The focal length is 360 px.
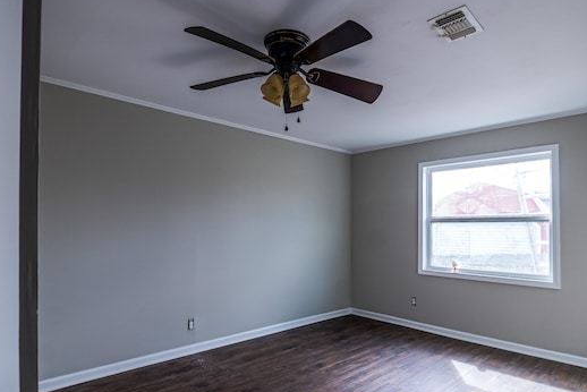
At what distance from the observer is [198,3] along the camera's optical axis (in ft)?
6.62

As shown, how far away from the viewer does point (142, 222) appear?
3569mm

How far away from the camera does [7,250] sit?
598mm

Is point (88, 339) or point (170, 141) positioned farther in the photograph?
point (170, 141)

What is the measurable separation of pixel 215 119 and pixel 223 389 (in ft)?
9.01

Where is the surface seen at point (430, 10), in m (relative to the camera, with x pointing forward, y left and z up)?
(2.03, -0.75, 1.02)

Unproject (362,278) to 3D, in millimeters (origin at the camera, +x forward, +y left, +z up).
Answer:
(5535, -1058, -1270)

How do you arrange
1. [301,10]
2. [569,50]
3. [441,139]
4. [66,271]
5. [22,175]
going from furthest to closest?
[441,139] → [66,271] → [569,50] → [301,10] → [22,175]

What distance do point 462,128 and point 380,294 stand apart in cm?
254

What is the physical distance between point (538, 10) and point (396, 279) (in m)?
3.80

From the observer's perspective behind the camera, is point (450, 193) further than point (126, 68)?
Yes

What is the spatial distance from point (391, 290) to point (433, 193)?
59.0 inches

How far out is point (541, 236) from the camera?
3.95m

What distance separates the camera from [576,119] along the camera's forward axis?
12.2 feet

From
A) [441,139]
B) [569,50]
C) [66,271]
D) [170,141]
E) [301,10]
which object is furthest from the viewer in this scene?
[441,139]

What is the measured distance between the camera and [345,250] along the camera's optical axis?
5629 mm

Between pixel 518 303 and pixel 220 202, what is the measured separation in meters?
3.54

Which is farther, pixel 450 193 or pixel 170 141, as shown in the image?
pixel 450 193

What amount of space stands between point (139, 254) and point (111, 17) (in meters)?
2.15

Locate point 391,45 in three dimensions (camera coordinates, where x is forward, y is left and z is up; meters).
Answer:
(2.42, -0.64, 0.98)

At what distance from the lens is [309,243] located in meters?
5.13

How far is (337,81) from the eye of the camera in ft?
7.57

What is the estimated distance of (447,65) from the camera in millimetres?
2677
